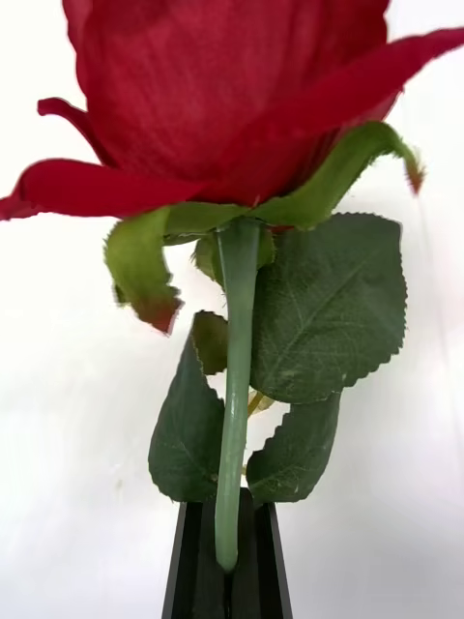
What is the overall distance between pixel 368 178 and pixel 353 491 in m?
0.151

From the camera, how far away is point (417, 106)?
0.179 metres

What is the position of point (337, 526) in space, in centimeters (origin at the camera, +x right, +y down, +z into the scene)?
(5.2, 10.5, 18.2)

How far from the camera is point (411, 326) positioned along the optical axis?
0.591ft

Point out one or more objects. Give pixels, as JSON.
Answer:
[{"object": "green stem", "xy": [232, 406]}, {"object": "red flower", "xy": [221, 97]}]

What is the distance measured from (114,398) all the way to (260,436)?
0.073 metres

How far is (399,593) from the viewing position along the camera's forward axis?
182 mm

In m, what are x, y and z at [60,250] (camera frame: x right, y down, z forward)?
(-0.082, -0.029, 0.184)

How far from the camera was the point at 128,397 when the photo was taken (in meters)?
0.183

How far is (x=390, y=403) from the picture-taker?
0.593ft

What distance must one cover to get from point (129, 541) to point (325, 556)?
9.6cm

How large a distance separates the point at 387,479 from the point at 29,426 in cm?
17.6

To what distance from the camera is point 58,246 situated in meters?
0.184

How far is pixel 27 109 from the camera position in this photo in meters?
0.183

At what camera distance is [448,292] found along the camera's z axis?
180 mm
